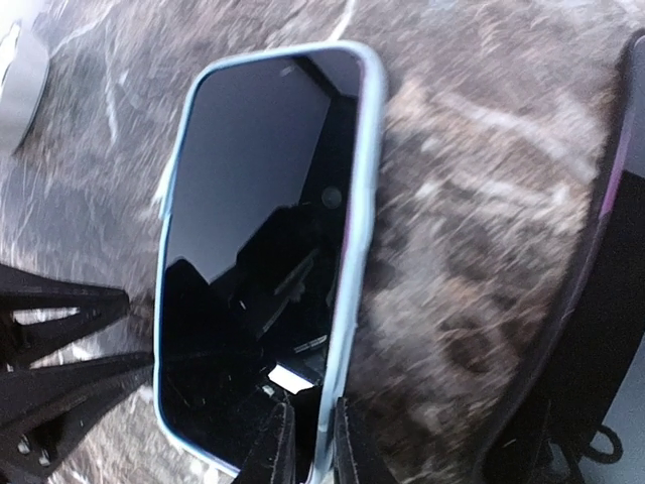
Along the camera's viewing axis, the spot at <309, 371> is 9.7 centimeters out.
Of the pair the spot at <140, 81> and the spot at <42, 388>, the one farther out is the spot at <140, 81>.
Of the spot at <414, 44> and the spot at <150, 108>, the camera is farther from the spot at <150, 108>.
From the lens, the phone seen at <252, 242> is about 10.9 centimeters away.
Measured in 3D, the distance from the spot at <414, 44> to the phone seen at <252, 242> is 8.5 centimeters.
